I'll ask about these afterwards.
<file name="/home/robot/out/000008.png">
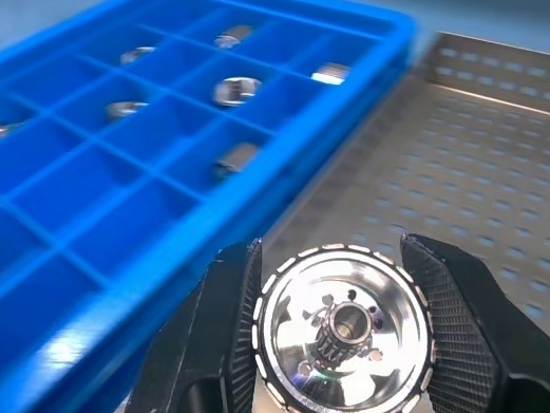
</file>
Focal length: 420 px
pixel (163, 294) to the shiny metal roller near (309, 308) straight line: 8.7 cm
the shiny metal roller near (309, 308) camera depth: 8.7 cm
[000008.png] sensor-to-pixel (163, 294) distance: 15.7 cm
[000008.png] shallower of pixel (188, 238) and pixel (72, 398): pixel (72, 398)
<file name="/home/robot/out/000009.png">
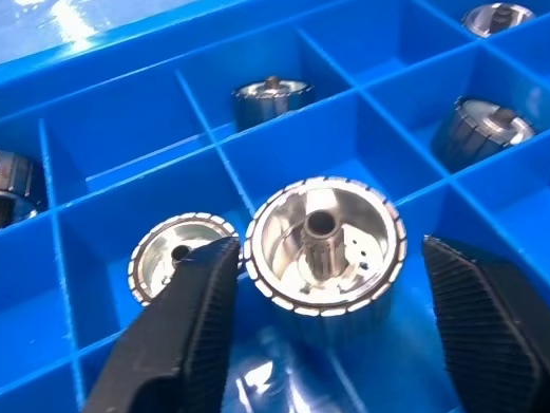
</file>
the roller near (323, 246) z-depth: 10.0 cm
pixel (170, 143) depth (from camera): 18.2 cm
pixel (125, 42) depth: 14.7 cm
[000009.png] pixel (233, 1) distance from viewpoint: 15.5 cm
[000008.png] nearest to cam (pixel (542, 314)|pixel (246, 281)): pixel (246, 281)
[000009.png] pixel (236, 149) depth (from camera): 14.3 cm
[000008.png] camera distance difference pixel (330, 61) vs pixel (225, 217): 13.5 cm
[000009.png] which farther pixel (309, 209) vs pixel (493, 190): pixel (493, 190)
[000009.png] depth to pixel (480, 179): 13.3 cm
